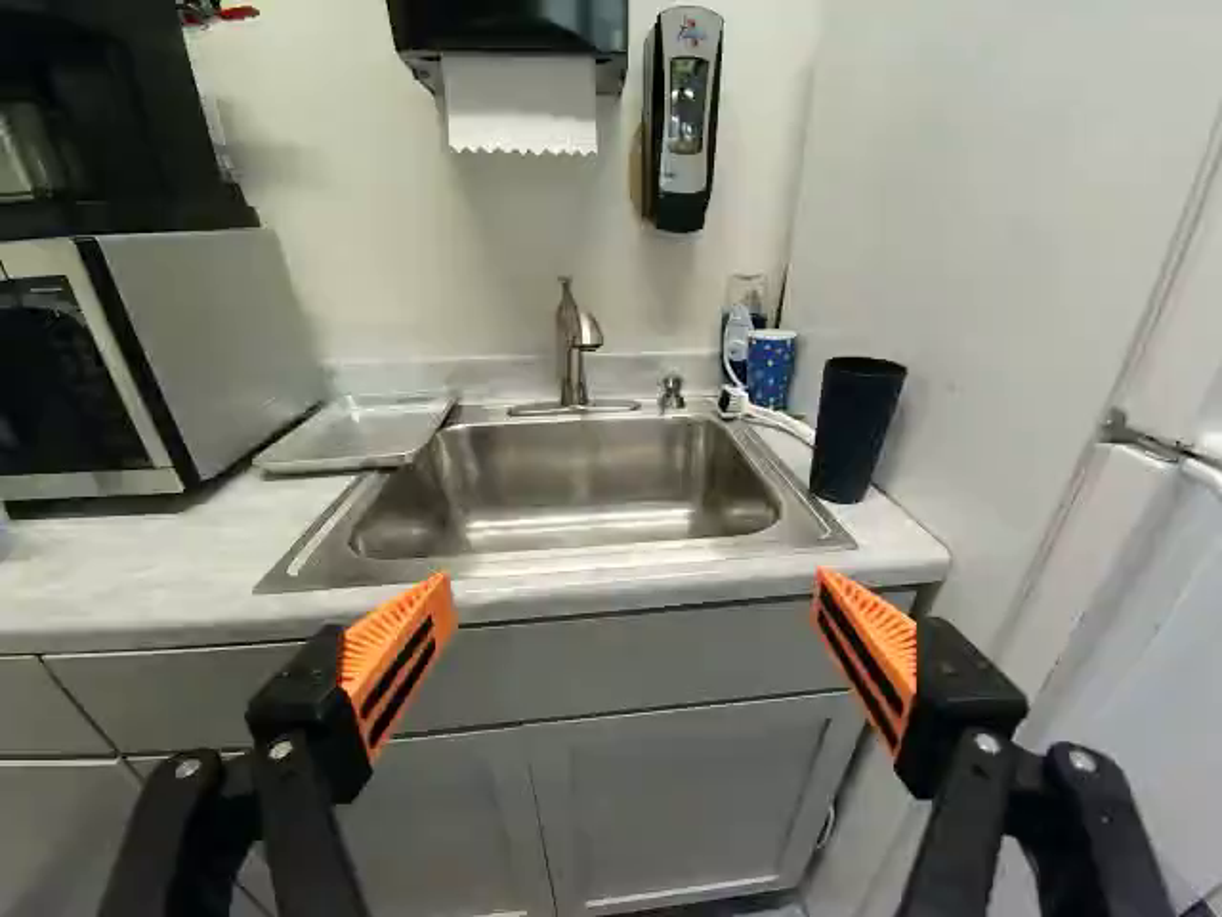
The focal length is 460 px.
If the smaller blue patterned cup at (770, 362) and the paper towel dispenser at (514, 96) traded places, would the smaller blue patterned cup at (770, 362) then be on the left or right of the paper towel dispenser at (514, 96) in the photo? left
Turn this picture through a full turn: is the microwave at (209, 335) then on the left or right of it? left
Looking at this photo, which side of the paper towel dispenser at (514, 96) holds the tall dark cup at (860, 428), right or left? right
